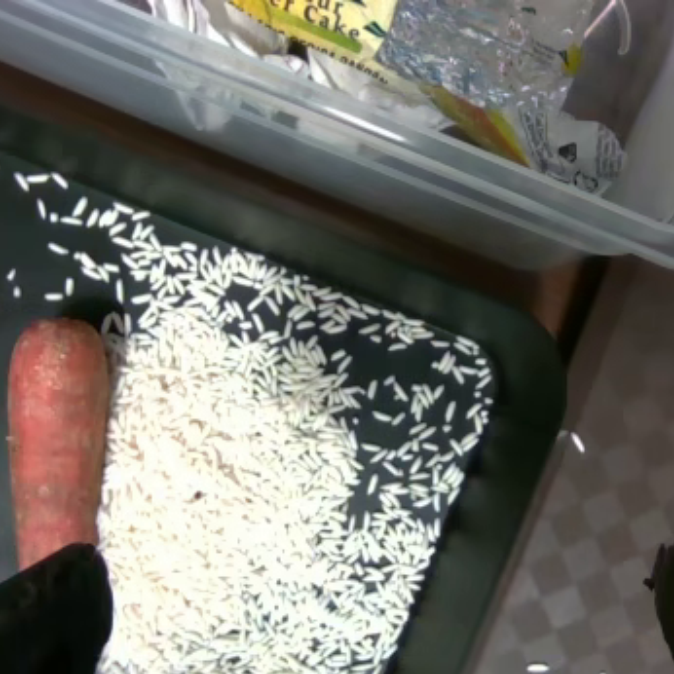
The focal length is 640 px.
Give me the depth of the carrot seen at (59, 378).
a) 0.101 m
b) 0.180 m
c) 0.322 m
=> b)
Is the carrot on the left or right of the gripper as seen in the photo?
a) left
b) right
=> a)
